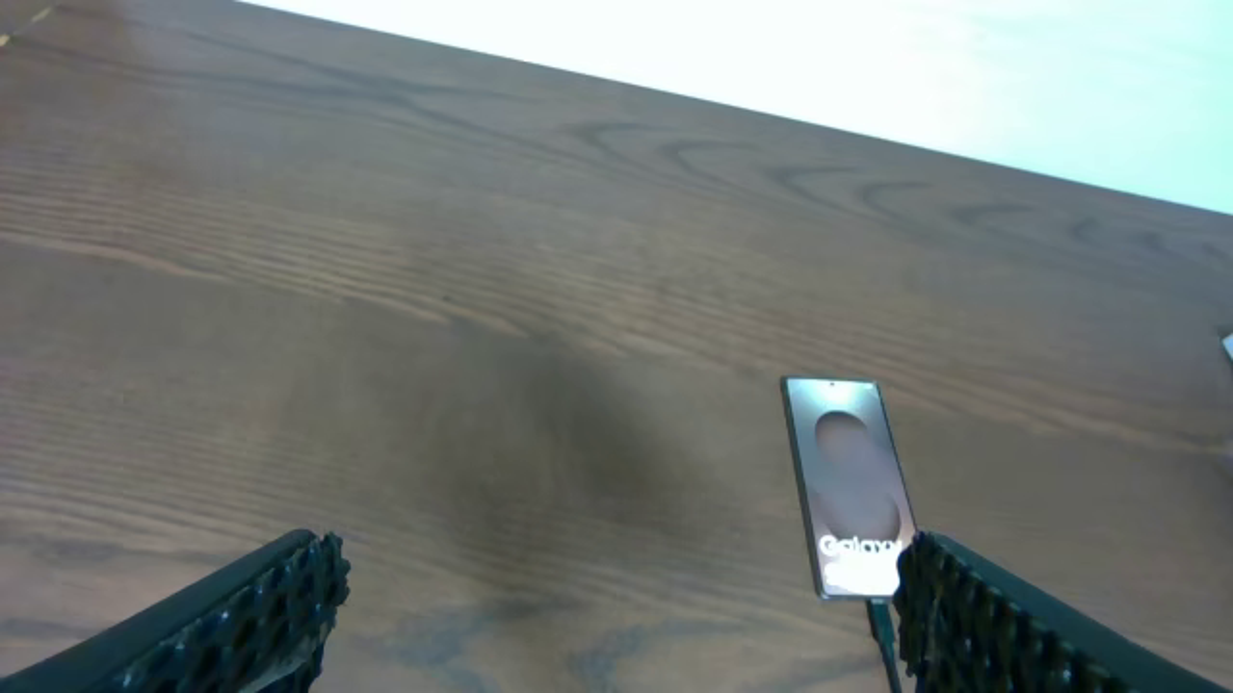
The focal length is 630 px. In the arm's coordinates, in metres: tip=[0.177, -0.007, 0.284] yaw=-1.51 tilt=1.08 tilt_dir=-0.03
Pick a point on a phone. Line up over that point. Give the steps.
Phone: pixel (850, 474)
Where the gripper would land: below the image
Error right in the image ≈ 0.218 m
Error up in the image ≈ 0.156 m
Image right, in the arm's axes = (cos(yaw), sin(yaw)) = (cos(-1.51), sin(-1.51)) = (0.061, -0.998)
Image up, in the arm's axes = (-sin(yaw), cos(yaw)) = (0.998, 0.061)
Move = error right · image right + error up · image up = 0.218 · (0.061, -0.998) + 0.156 · (0.998, 0.061) = (0.169, -0.208) m
New position = tip + move = (0.177, -0.007) + (0.169, -0.208) = (0.346, -0.215) m
Length of the move = √(0.169² + (-0.208)²) = 0.268 m
Already lined up (within 0.02 m)? 0.268 ≥ 0.02, so no
